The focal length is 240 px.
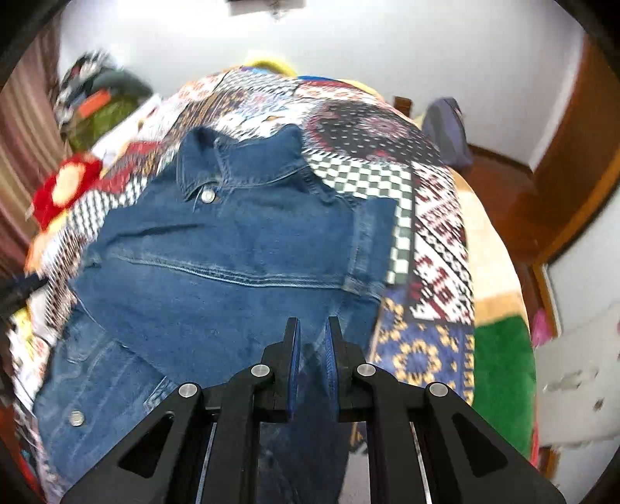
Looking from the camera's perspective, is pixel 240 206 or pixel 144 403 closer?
pixel 144 403

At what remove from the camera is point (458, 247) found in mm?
238

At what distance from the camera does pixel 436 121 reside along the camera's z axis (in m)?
1.097

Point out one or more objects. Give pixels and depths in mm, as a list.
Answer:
- green blanket (500, 376): 149 mm
- jacket (232, 240): 253 mm
- bedspread (438, 216): 264 mm

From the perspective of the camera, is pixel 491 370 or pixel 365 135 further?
pixel 365 135

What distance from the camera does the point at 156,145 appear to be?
45.3 centimetres

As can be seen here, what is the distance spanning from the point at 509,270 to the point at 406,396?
0.262m

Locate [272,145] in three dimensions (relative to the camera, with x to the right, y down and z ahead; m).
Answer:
(-0.053, -0.155, 0.290)

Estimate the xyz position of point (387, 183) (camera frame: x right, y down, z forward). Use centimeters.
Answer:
(10.3, -10.6, 30.2)

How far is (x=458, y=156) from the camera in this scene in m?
1.103

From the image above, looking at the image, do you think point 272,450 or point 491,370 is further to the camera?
point 491,370

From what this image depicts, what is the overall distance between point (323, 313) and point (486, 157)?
1.977 m

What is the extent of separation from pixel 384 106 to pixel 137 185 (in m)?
0.594

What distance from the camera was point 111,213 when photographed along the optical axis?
30.7cm

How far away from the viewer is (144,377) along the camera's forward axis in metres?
0.146

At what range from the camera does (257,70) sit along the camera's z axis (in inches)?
21.82

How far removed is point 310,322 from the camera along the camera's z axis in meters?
0.185

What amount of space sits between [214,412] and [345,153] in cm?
36.9
